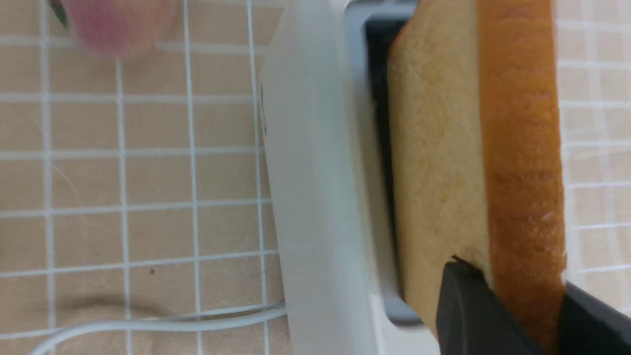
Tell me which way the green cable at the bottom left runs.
The cable at the bottom left is white, not green, and it runs from the bottom left edge rightward to the white appliance.
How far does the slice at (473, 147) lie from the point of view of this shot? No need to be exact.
About 4 inches
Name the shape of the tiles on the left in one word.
Rectangular
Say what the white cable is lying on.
The tiled surface
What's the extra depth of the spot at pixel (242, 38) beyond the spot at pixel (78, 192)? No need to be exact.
About 2 inches
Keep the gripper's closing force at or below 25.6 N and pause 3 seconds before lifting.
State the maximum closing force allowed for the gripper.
25.6 N
